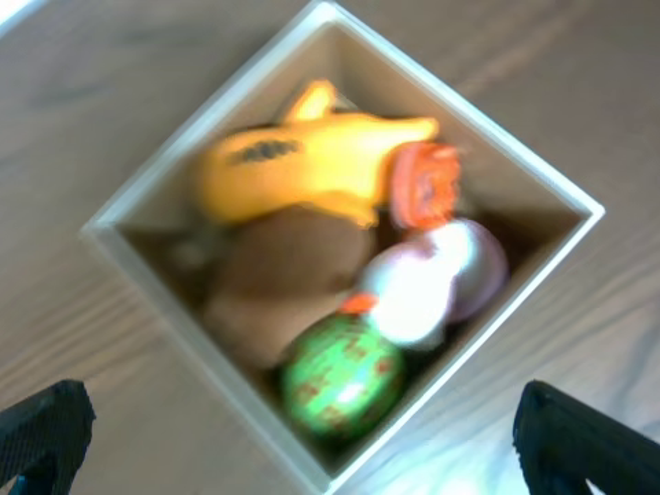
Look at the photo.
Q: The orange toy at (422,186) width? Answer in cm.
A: Around 4.2cm.
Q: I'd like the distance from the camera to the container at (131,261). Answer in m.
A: Around 0.242m.
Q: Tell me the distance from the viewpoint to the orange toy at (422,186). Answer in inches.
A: Around 10.3in.
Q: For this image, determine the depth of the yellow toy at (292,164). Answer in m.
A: Around 0.263m.
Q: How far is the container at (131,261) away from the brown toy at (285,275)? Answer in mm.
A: Around 84mm.
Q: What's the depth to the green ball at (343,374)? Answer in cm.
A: Around 22.9cm.
